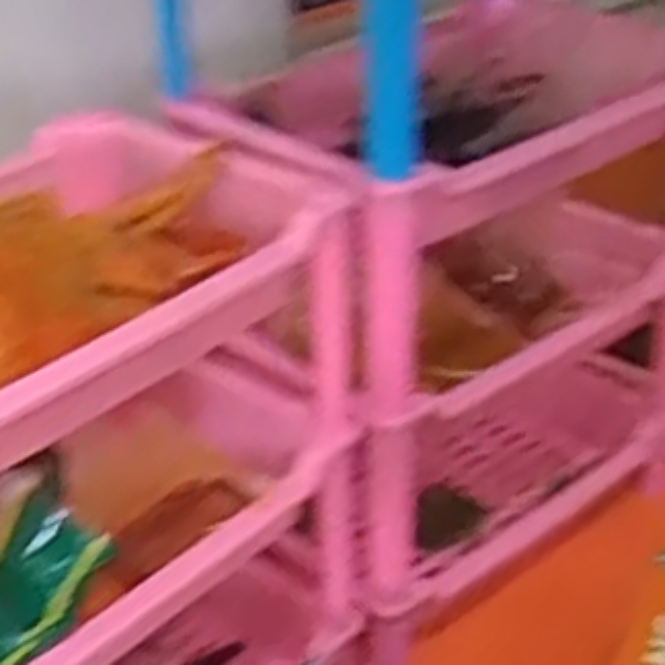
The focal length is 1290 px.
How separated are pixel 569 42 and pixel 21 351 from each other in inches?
20.22

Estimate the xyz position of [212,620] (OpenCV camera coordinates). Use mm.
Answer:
(-76, 181, 803)

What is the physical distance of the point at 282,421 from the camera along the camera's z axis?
72.3 cm

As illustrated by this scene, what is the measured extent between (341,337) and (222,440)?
0.126 metres

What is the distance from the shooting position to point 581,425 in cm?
99.4

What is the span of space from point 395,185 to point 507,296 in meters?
0.287

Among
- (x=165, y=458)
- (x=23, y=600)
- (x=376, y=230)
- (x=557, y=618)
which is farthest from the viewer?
(x=557, y=618)

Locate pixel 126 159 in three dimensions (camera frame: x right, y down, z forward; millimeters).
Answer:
(-109, -91, 677)

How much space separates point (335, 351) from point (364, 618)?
179 mm

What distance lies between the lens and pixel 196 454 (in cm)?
73.3

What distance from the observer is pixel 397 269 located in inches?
25.77

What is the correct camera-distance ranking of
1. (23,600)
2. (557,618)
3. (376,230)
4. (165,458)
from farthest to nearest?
(557,618) → (165,458) → (376,230) → (23,600)

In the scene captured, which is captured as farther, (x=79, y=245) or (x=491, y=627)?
(x=491, y=627)

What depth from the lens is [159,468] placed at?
73.9 centimetres

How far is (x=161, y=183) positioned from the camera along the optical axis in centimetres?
67.1

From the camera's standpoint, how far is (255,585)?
0.791 metres

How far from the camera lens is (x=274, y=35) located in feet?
3.120

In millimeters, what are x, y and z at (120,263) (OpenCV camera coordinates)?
(-95, -31, 575)

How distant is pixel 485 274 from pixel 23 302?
426 mm

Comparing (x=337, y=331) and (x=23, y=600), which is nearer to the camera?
(x=23, y=600)

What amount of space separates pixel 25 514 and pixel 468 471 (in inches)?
20.09

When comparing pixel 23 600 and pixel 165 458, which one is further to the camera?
pixel 165 458

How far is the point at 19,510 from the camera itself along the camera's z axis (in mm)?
557
